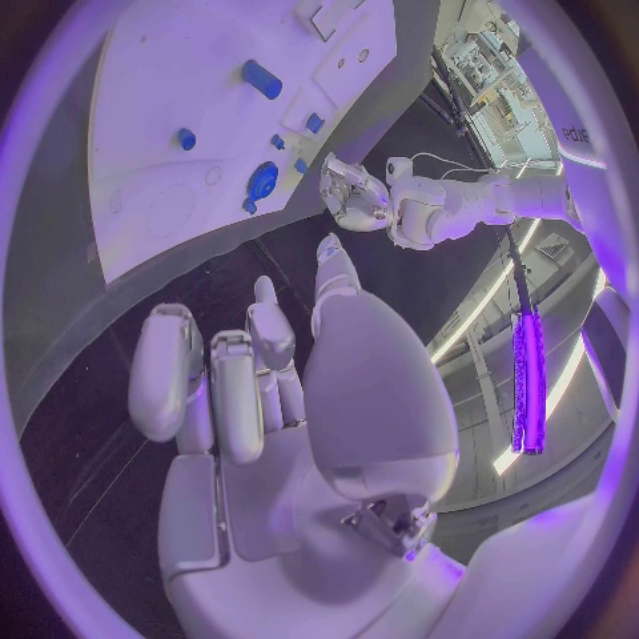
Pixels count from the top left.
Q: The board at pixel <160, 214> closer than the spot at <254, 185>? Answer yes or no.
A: yes
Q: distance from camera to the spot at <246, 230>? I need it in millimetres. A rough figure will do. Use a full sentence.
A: The spot at <246, 230> has a depth from the camera of 365 mm.
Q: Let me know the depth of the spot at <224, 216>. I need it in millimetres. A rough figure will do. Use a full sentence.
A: The distance from the camera to the spot at <224, 216> is 256 mm.
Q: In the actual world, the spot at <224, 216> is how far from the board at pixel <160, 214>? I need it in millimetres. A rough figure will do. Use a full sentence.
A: distance from the spot at <224, 216> to the board at pixel <160, 214> is roughly 123 mm
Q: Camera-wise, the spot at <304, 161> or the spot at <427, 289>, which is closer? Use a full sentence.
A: Of the spot at <304, 161> and the spot at <427, 289>, the camera is closer to the spot at <304, 161>.
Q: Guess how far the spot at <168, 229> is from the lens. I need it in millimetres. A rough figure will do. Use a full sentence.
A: From the lens, the spot at <168, 229> is about 169 mm away.
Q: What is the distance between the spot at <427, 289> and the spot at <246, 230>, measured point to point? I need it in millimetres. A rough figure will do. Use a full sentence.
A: The estimated distance from the spot at <246, 230> to the spot at <427, 289> is 1137 mm.
